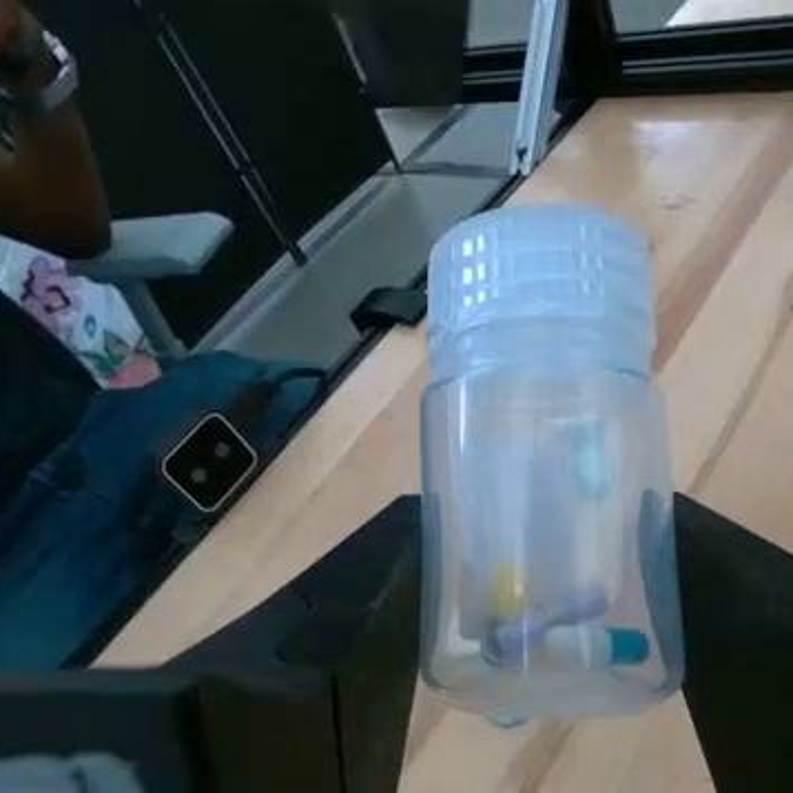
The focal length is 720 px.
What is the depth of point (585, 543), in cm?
8.5
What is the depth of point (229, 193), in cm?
219.0
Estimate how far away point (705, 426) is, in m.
0.326
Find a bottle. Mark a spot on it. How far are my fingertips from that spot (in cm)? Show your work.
Where the fingertips would meet: pixel (534, 520), depth ≈ 10.9 cm
Bottle: pixel (554, 641), depth ≈ 8.1 cm
Forward = object depth - fingertip depth = 8.1 - 10.9 = -2.8 cm
Right of the fingertips ≈ 0.0 cm
Down from the fingertips ≈ 0.9 cm
Distance = √(forward² + right² + down²) = √((-2.8)² + 0.0² + 0.9²) = 2.9 cm
